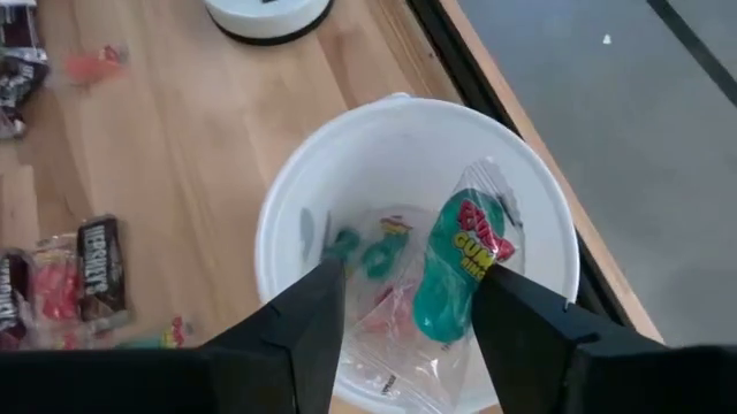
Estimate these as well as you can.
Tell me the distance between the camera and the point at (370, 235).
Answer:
27.9 cm
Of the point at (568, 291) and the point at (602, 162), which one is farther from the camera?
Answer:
The point at (602, 162)
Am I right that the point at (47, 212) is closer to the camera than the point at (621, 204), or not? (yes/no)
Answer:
Yes
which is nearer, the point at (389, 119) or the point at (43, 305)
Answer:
The point at (389, 119)
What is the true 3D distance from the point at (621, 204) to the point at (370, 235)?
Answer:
123.6 cm
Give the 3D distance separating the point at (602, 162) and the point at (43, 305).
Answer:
143.6 cm
